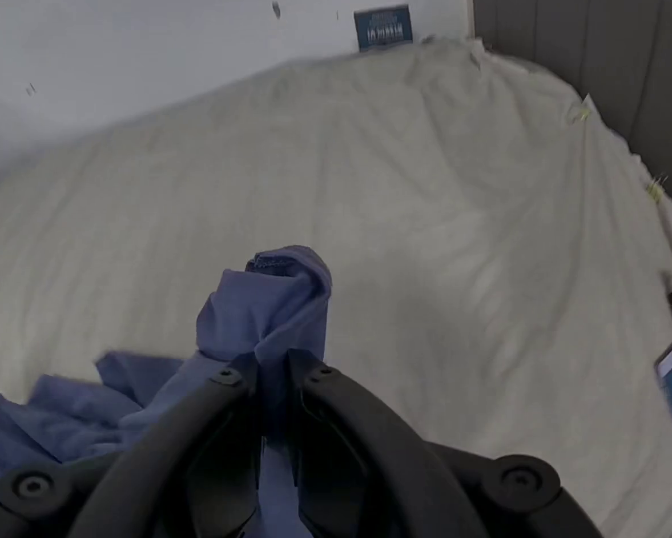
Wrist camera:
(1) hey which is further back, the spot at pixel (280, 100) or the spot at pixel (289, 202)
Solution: the spot at pixel (280, 100)
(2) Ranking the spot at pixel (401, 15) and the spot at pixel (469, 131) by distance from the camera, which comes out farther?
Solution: the spot at pixel (401, 15)
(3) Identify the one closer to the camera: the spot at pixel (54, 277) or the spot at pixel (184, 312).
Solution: the spot at pixel (184, 312)
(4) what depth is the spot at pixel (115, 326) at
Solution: 35.6 centimeters
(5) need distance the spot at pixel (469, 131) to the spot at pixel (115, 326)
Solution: 59.0 centimeters
